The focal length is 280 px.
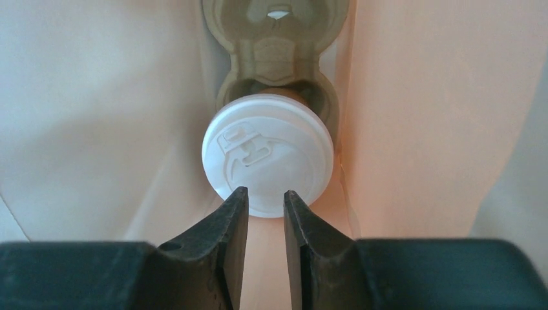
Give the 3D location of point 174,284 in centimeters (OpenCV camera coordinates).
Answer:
(-1.5, 2.0, 4.4)

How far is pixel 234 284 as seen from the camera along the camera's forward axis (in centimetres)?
8.9

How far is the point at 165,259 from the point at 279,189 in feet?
0.483

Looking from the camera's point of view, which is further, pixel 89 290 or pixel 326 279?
pixel 326 279

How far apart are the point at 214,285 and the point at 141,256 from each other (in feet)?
0.093

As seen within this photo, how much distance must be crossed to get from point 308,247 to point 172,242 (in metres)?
0.037

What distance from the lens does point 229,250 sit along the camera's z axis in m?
0.080

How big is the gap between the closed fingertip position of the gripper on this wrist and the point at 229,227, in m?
0.061

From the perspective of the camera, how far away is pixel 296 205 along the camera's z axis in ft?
0.371

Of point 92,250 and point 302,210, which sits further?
point 302,210

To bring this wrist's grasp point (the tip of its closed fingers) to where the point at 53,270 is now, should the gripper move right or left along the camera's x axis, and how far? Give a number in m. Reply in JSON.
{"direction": "left", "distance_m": 0.022}

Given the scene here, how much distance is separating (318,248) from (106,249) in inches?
2.02

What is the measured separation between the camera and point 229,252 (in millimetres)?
78

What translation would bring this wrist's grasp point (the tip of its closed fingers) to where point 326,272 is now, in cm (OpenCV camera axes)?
(1.2, 0.1, -10.2)

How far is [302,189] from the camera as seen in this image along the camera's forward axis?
7.18 inches

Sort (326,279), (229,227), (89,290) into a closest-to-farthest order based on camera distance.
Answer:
(89,290) < (326,279) < (229,227)

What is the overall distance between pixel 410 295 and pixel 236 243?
0.070 meters

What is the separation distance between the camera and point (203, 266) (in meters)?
0.048

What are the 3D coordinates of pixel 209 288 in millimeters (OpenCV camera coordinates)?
(-12, 25, 54)

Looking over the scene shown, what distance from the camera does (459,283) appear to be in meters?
0.031

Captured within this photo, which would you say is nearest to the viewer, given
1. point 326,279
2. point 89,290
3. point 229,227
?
point 89,290

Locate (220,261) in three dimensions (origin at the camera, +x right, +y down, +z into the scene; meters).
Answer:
(-0.012, 0.025, 0.067)

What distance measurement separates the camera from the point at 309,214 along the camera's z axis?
0.335 ft

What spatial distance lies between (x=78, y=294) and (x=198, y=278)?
2.2 centimetres

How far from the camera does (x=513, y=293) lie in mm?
31
